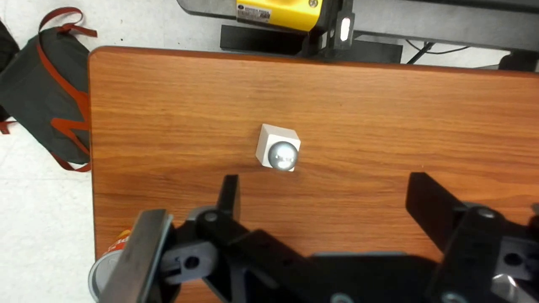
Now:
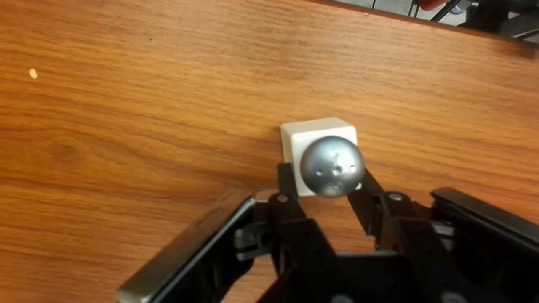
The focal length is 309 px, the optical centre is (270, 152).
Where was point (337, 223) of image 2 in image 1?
on the gripper
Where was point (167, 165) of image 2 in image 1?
[351, 176]
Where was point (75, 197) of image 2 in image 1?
[298, 201]
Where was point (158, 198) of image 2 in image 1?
[346, 196]
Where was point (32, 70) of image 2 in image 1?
hidden
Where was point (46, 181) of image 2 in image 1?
[282, 194]
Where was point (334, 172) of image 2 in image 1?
moved
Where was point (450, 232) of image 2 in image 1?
on the gripper
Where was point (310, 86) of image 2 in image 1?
[433, 118]
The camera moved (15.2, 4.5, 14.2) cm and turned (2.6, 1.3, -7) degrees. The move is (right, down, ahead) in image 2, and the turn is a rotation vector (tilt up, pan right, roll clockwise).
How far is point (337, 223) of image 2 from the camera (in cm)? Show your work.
Match in image 1: it moves with the camera, so can't triangulate
Depth by eye ≈ 10.3 cm
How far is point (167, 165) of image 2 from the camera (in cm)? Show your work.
Match in image 1: (351, 176)
Lens distortion: small
With the camera's turn undone = (351, 176) rotated by (-2.6, -1.3, 7) degrees = (340, 199)
Parallax in x = 340 − 167 = 173 px
Pixels from centre = 340 − 270 = 70 px
Depth = (focal length × move right − pixels from centre × move ahead) / parallax = (309 × 15.2 − 70 × 14.2) / 173 = (4696.8 − 994) / 173 = 3702.8 / 173 = 21.4 cm
